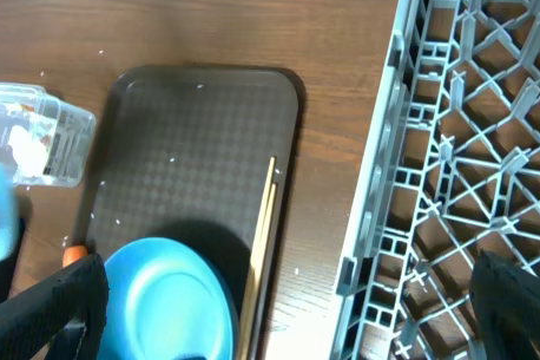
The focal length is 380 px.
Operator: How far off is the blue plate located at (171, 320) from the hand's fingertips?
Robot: The gap is 41.7 centimetres.
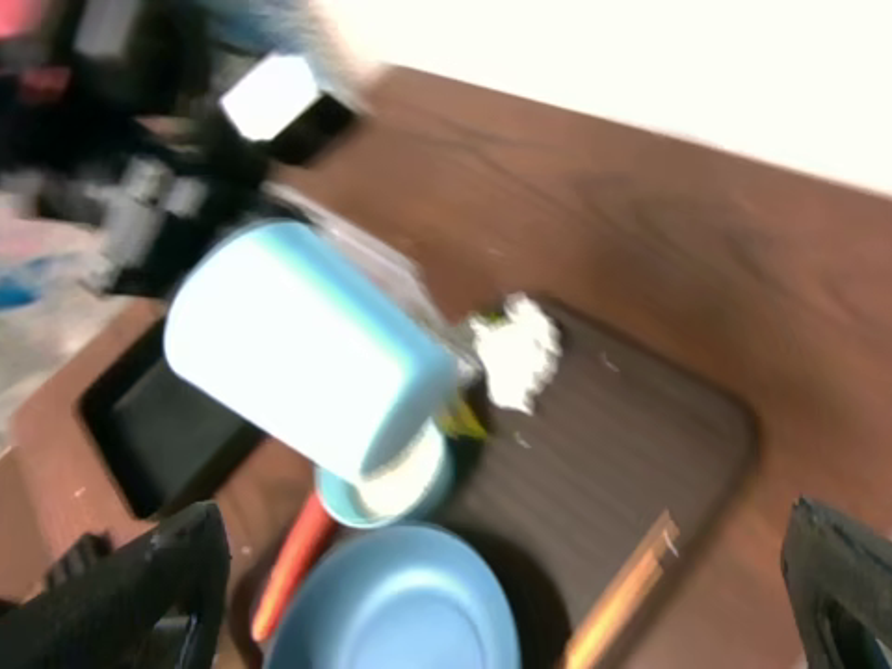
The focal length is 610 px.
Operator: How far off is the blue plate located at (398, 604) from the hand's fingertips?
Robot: The gap is 43.5 centimetres.
